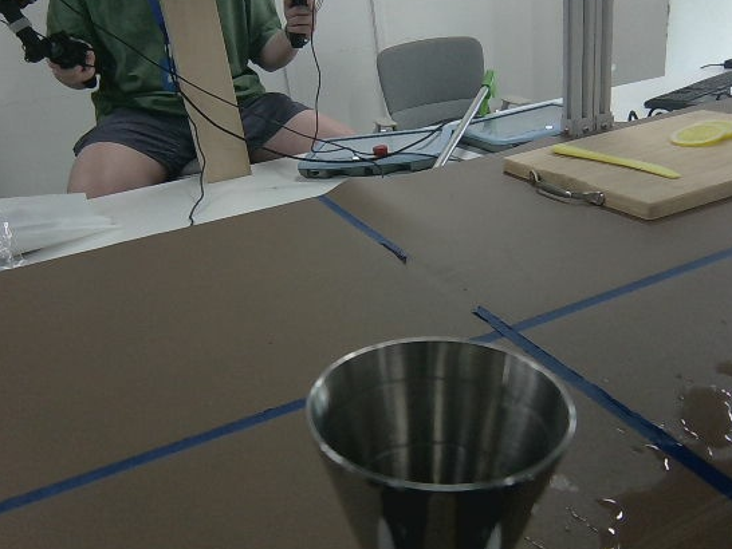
> From the camera's viewpoint, is pixel (311, 312) closer in than pixel (620, 343)?
A: No
B: Yes
A
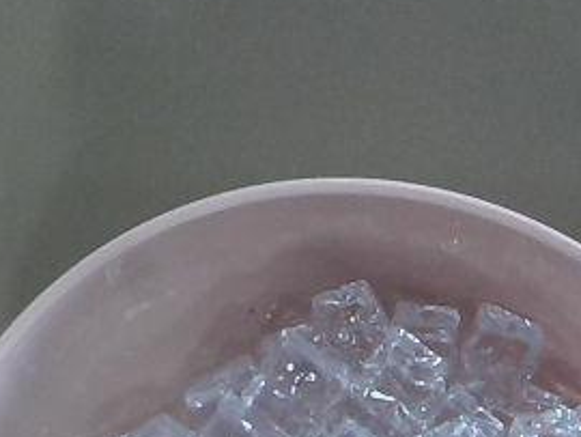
> From the camera's viewpoint, is pixel (117, 69) closer in than pixel (401, 401)?
A: No
B: Yes
A
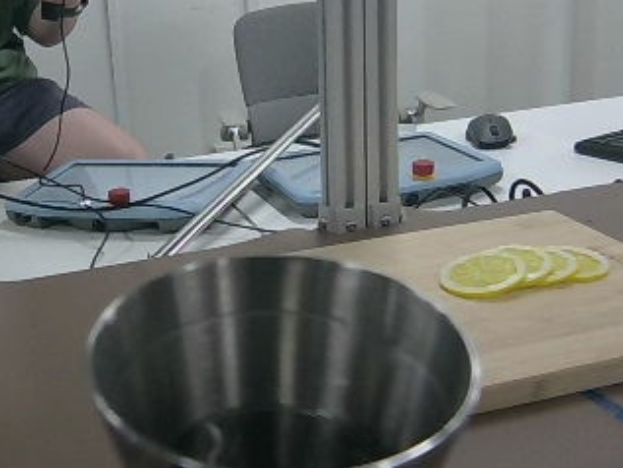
> From the camera's viewpoint, is pixel (77, 305) closer in than pixel (56, 439)?
A: No
B: Yes
A
